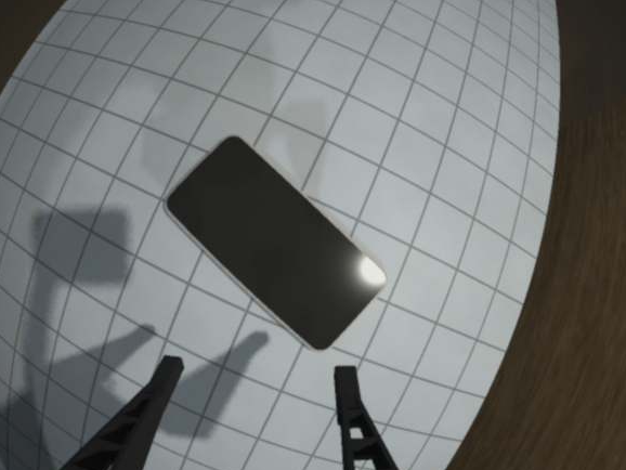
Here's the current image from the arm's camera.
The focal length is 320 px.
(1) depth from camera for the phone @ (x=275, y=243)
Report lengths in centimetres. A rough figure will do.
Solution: 19 centimetres
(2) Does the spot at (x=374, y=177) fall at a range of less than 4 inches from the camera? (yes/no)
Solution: no
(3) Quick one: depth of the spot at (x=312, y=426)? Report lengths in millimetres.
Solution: 193 millimetres
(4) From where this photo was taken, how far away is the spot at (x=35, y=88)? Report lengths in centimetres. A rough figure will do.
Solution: 18 centimetres
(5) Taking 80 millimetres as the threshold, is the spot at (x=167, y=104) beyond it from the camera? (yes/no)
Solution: yes
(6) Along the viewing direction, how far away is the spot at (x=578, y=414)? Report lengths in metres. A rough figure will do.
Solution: 0.31 metres
